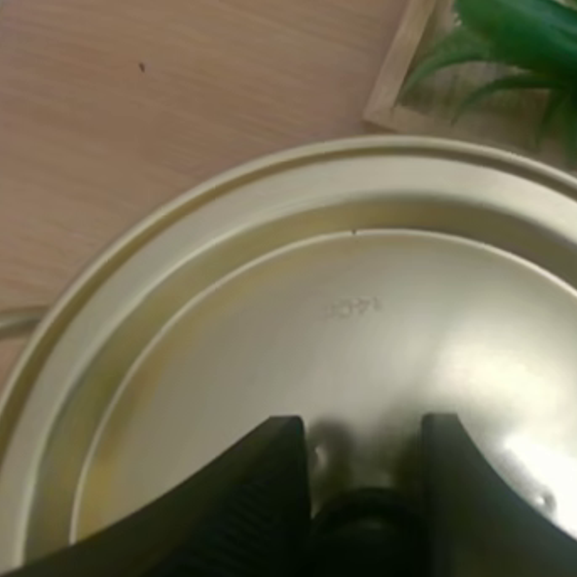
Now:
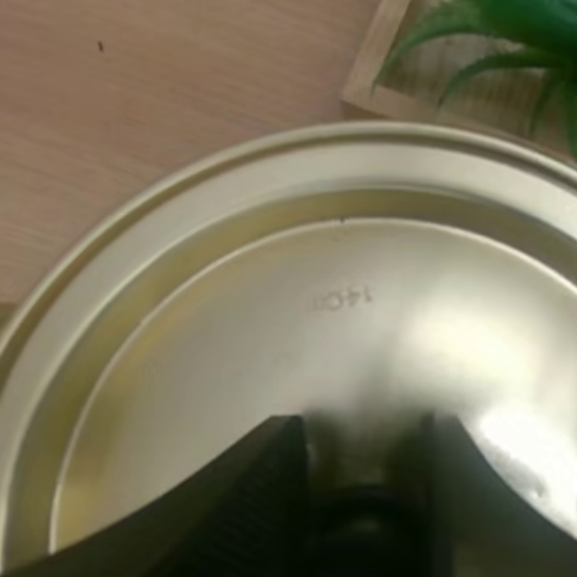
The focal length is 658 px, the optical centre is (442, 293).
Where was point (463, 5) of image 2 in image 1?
[474, 37]
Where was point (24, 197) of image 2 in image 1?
[76, 206]
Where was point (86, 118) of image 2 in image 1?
[130, 133]
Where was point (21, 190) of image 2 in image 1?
[72, 200]
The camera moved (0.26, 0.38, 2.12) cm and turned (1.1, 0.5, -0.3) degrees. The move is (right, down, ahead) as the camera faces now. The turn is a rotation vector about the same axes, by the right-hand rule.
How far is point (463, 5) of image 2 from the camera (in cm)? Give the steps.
In image 1: (474, 37)
Lens distortion: small
Corrected for the turn = (474, 37) rotated by (-1.1, -0.5, 0.3) degrees = (469, 52)
Disparity in y = 52 − 5 = 47 px
Pixels from centre = 52 − 293 = -241 px
Depth = (focal length × move down − pixels from centre × move ahead) / disparity = (658 × 0.38 − (-241) × 2.12) / 47 = (250.04 − (-510.92)) / 47 = 760.96 / 47 = 16.2 cm
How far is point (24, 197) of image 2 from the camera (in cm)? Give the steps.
In image 1: (76, 206)
Lens distortion: too large to triangulate
Depth ≈ 20.7 cm
